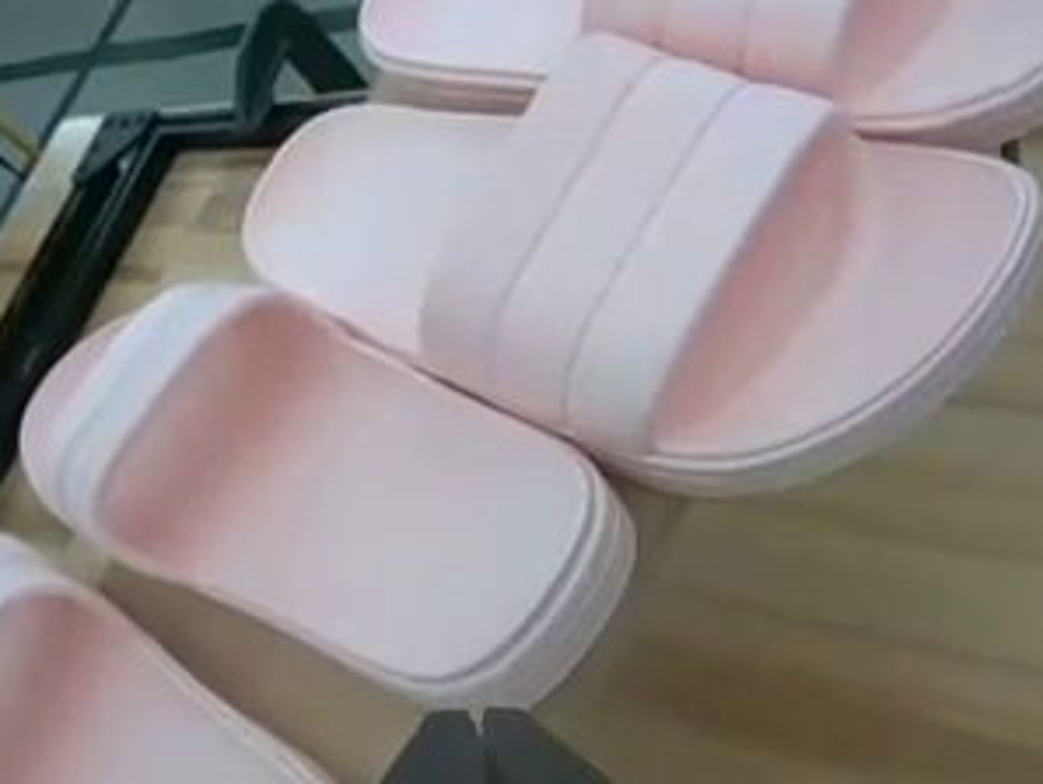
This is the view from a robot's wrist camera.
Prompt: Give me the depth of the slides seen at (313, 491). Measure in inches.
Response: 13.2 inches.

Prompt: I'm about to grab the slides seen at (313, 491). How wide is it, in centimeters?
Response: 8.6 centimeters.

